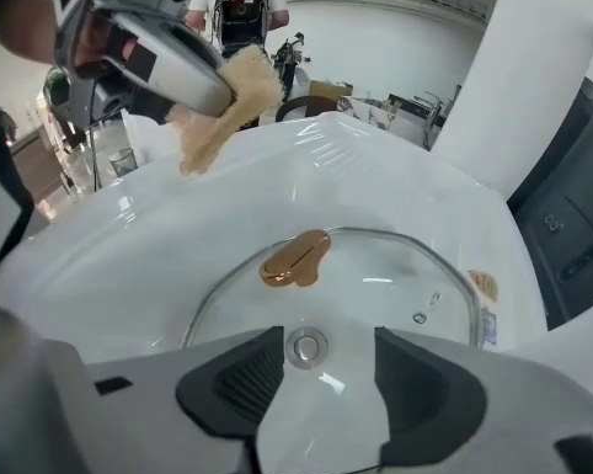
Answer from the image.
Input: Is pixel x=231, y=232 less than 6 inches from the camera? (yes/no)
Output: No.
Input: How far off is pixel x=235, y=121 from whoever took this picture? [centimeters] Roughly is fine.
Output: Roughly 10 centimeters.
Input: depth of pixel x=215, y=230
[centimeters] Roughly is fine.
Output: Pixel x=215, y=230 sits about 31 centimeters away.
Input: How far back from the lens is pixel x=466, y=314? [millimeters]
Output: Looks like 112 millimeters.
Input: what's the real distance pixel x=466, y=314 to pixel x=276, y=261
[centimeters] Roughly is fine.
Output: They're about 17 centimeters apart.
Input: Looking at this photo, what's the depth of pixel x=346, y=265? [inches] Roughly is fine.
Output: I'd estimate 11 inches.
